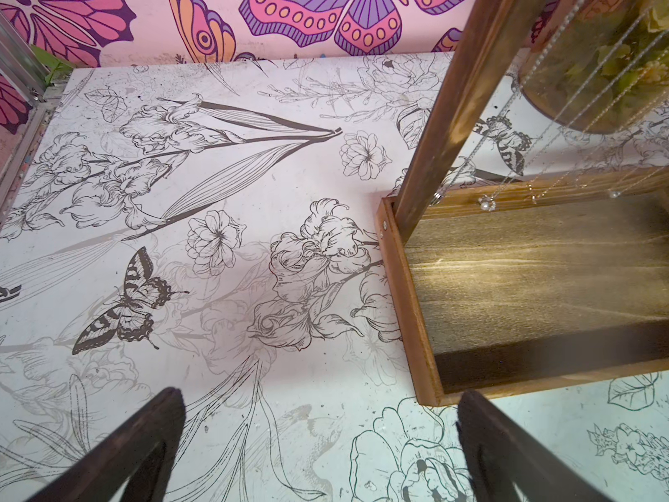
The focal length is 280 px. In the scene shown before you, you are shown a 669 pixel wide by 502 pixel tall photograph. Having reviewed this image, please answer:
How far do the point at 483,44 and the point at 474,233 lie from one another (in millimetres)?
188

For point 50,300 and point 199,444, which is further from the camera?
point 50,300

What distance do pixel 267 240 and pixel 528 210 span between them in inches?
10.13

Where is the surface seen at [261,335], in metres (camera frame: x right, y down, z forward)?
(-0.059, 0.064, 0.226)

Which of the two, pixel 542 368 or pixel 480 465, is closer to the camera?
pixel 480 465

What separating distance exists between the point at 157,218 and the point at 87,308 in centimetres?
9.0

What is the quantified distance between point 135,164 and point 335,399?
0.970 ft

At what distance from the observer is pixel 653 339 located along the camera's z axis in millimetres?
239

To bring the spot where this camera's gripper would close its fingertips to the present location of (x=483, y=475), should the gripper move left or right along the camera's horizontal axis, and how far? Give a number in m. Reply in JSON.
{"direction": "right", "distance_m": 0.050}

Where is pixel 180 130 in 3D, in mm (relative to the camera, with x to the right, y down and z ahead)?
(-177, -130, 313)

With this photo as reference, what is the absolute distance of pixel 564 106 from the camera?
330mm

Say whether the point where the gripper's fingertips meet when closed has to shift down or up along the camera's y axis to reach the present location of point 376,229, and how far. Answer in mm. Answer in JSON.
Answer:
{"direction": "up", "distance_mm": 68}

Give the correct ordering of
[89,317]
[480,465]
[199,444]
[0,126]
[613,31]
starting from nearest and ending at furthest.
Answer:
[480,465] → [199,444] → [89,317] → [613,31] → [0,126]

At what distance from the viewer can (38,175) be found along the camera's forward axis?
0.912ft

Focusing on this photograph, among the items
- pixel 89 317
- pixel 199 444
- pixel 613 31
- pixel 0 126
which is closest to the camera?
pixel 199 444

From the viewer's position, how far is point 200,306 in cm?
23.3

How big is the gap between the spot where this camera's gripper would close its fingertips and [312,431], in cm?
12.8

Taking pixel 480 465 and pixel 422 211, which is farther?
pixel 422 211

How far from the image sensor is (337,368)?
219 mm

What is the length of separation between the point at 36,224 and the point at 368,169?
1.080ft

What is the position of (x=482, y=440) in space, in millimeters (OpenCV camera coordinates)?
(46, 55, 91)

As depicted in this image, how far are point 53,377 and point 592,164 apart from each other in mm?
540

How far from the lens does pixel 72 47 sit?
351 millimetres

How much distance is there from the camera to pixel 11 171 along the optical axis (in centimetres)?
29.8

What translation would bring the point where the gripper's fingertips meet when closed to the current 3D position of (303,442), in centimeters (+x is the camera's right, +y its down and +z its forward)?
(-1.8, 7.7, 10.3)

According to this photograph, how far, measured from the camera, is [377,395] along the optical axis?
0.700ft

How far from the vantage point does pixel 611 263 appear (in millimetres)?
267
